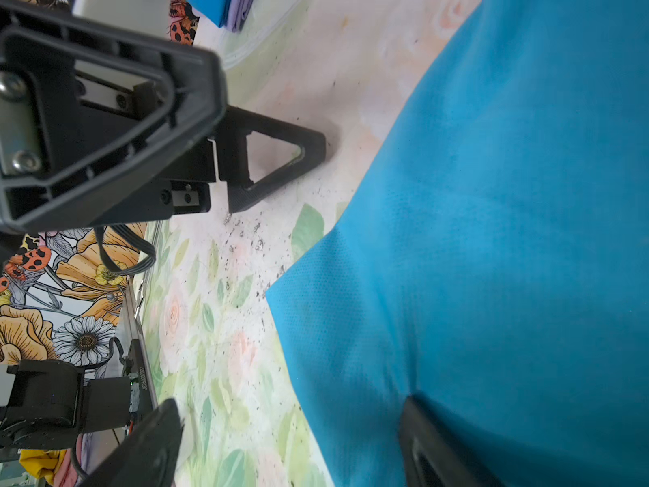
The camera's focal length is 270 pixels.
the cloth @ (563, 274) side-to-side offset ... 7 centimeters right
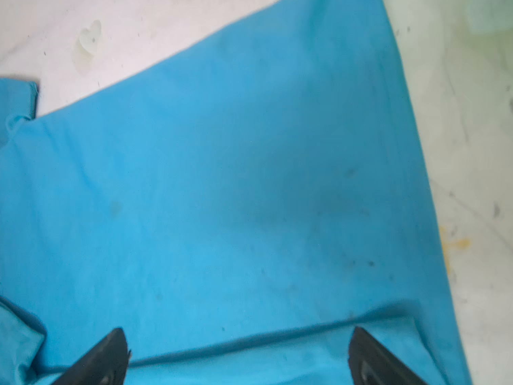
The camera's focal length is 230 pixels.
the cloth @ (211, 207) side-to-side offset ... 2 centimeters left
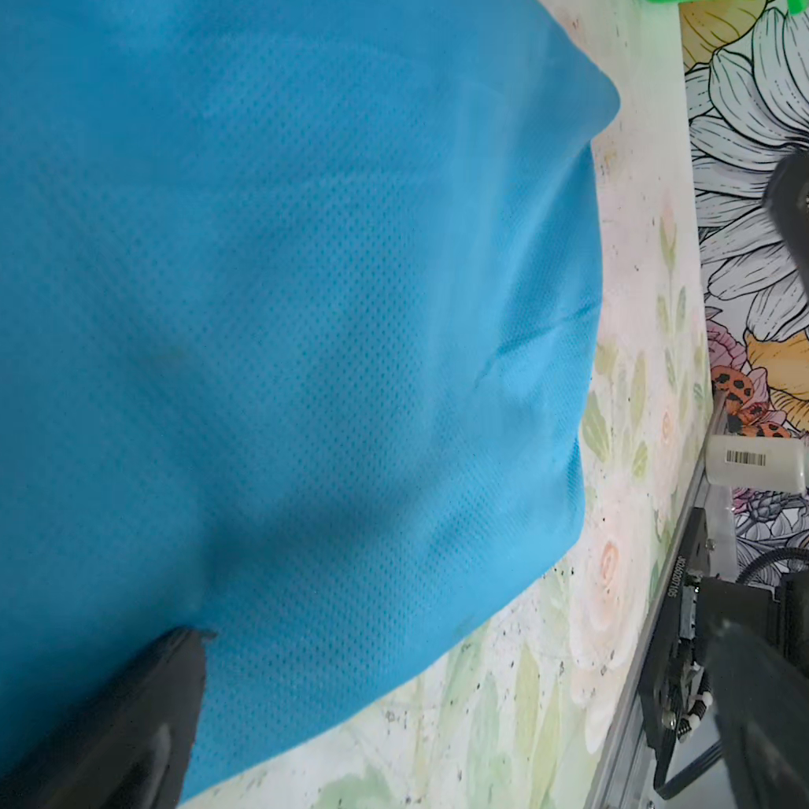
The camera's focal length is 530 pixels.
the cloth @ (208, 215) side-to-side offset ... 4 centimeters left
